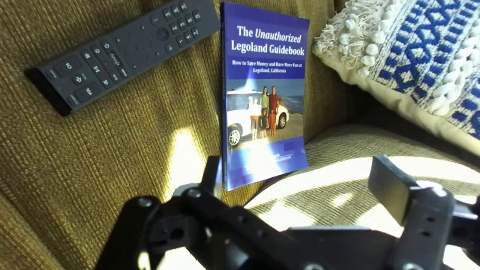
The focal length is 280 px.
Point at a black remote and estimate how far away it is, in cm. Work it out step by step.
Pixel: (123, 56)
Edge pixels: (42, 94), (216, 12)
Span in pixels = √((216 - 42)² + (94 - 12)²) = 192 px
Real span ≈ 18.2 cm
Distance = focal length × real span / span in pixels = 280 × 18.2 / 192 = 26.5 cm
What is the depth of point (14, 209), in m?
0.236
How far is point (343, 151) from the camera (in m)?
0.430
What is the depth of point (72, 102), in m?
0.231
